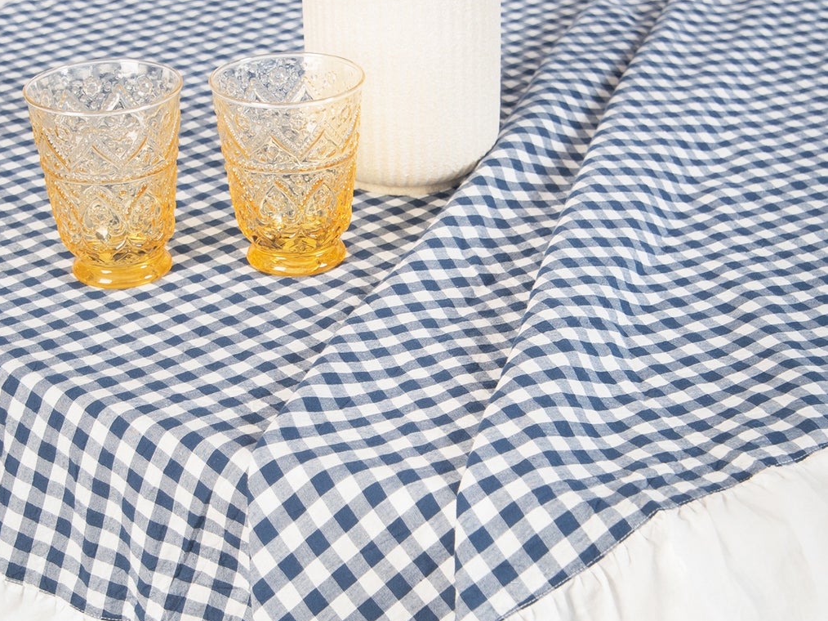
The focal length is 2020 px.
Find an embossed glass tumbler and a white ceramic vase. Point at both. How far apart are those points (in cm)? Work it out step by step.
Embossed glass tumbler: pixel (110, 166), depth ≈ 98.1 cm
White ceramic vase: pixel (411, 7), depth ≈ 103.1 cm
Difference across the image ≈ 17.2 cm
Depth difference = 103.1 - 98.1 = 5.0 cm
Straight-line distance = √(difference across the image² + depth difference²) = √(17.2² + 5.0²) = 17.9 cm
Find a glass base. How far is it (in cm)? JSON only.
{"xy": [124, 272], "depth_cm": 100.8}
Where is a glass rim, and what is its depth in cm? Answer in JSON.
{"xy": [91, 64], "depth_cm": 106.5}
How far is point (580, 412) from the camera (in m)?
0.884
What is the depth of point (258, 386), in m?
0.923
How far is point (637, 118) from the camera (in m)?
1.114
